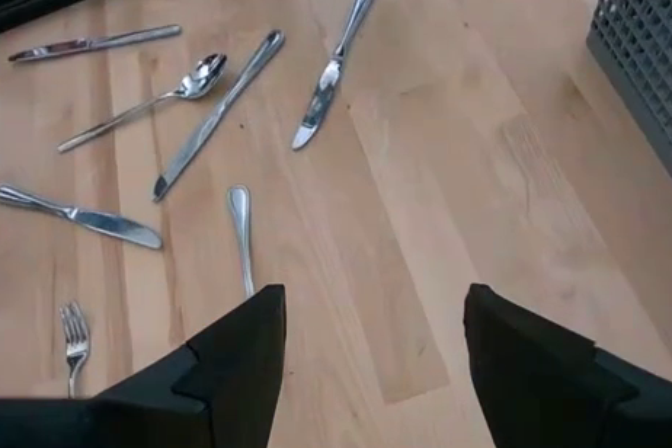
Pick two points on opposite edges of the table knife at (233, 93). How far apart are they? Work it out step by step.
Actual span ~ 21.3 cm
Edges: (154, 197), (280, 32)
Apparent span = sqrt((280 - 154)**2 + (197 - 32)**2) = 208 px
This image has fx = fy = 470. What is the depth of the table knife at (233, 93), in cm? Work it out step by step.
Distance from the camera = focal length * actual span / apparent span = 470 * 21.3 / 208 = 48.1 cm
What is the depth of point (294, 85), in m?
0.461
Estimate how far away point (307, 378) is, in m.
0.343
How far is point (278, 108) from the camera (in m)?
0.454
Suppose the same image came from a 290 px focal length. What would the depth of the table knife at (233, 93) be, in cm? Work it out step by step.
Distance from the camera = focal length * actual span / apparent span = 290 * 21.3 / 208 = 29.7 cm
